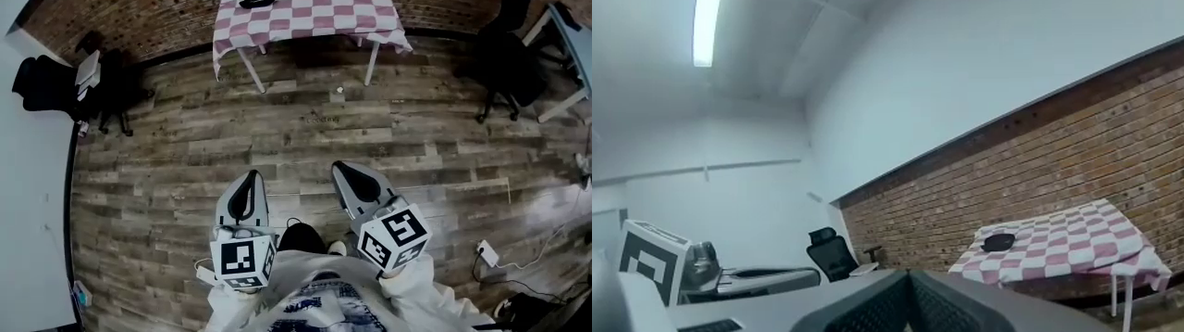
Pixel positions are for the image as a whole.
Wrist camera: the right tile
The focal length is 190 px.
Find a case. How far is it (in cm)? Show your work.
Pixel: (999, 242)
Edges: (983, 243), (1014, 241)
Size in pixels = sqrt((1014 - 983)**2 + (243 - 241)**2) = 31 px
Real size ~ 14.9 cm
Depth = focal length * real size / size in pixels = 190 * 14.9 / 31 = 91.3 cm
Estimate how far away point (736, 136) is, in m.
1.960
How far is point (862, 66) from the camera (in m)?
1.774
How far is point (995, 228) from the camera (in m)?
1.205
